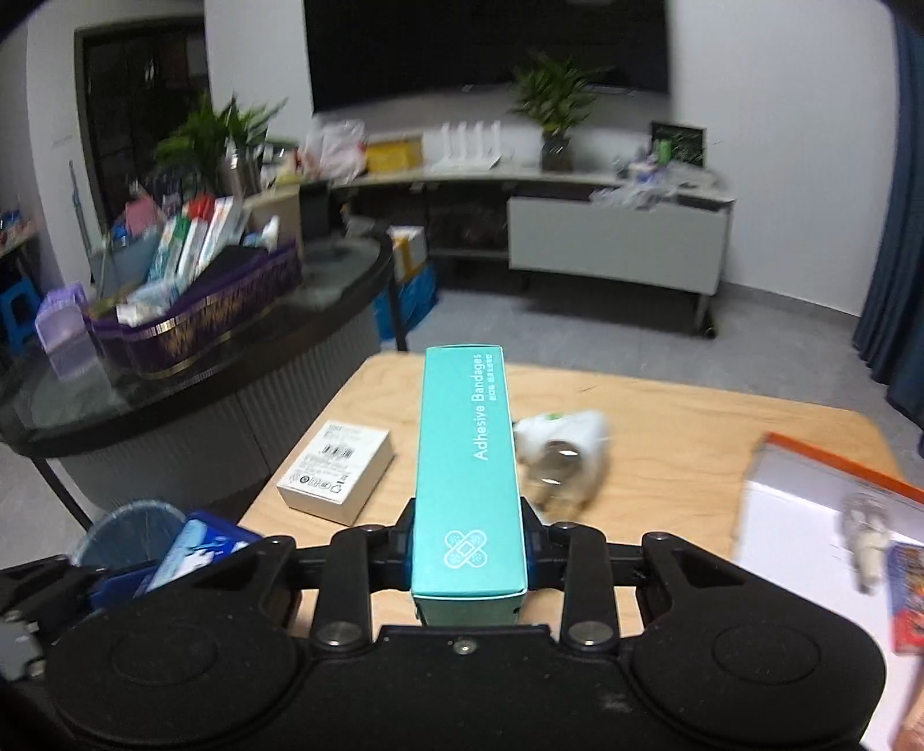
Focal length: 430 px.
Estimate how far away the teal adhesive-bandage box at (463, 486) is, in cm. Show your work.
Real size ≈ 2.8 cm
Edge pixels: (415, 486), (518, 486)
Size in the image = 518 - 415 = 103 px
Distance = focal length · real size / size in the image = 430 · 2.8 / 103 = 11.7 cm
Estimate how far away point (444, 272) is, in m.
1.626
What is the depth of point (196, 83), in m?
2.364
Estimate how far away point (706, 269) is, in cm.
100.6
